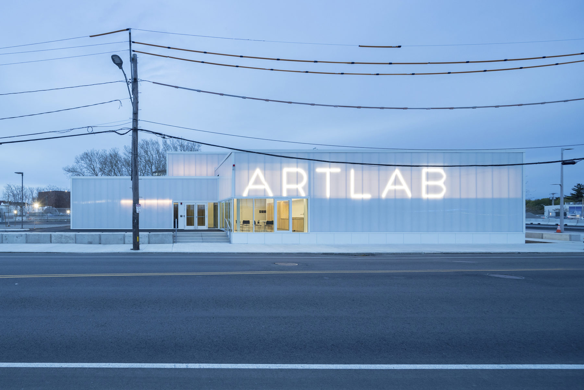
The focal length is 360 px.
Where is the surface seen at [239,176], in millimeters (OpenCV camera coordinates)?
(-3295, -1176, 22234)

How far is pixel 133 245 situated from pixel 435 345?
53.4 ft

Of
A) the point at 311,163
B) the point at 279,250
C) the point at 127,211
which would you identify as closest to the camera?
the point at 279,250

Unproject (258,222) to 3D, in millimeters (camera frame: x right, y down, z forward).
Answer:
(-2073, 1698, 22172)

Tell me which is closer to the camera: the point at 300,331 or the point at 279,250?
the point at 300,331

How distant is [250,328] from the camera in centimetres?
567

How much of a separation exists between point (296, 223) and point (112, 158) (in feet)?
150

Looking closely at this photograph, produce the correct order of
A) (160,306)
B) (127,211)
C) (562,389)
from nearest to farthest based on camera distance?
(562,389), (160,306), (127,211)

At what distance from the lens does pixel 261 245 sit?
21.0 metres

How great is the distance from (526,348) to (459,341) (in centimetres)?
84

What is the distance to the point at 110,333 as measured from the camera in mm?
5355

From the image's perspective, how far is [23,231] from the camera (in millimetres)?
30391

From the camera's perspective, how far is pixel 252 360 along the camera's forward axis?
442cm

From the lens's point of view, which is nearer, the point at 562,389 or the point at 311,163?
the point at 562,389

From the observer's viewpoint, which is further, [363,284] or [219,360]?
[363,284]

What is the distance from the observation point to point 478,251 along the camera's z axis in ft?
59.2

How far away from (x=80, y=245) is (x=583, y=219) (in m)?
67.5

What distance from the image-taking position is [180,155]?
1288 inches

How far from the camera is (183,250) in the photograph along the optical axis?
1756cm

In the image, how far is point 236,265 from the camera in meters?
12.9

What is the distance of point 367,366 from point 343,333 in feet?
3.84

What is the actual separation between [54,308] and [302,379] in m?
5.33

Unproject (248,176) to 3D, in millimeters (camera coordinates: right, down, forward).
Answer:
(-2720, -1161, 22344)
